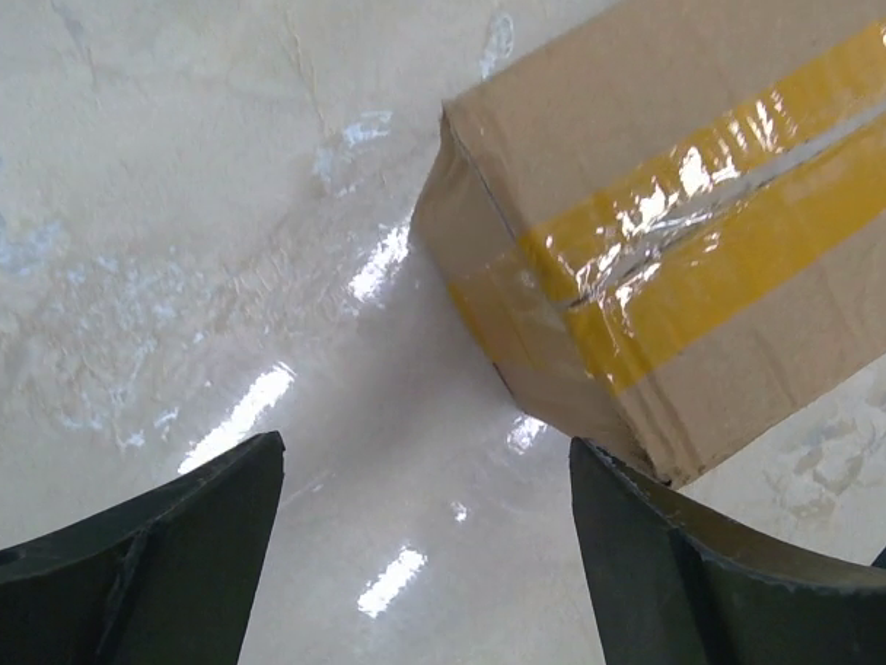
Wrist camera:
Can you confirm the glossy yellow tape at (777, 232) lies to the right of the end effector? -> yep
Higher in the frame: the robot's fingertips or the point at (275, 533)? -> In the frame, the robot's fingertips appear higher than the point at (275, 533).
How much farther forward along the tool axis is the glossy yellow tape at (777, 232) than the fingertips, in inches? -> I'd say 1.3 inches.
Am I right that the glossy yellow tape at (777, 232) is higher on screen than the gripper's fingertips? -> Yep.
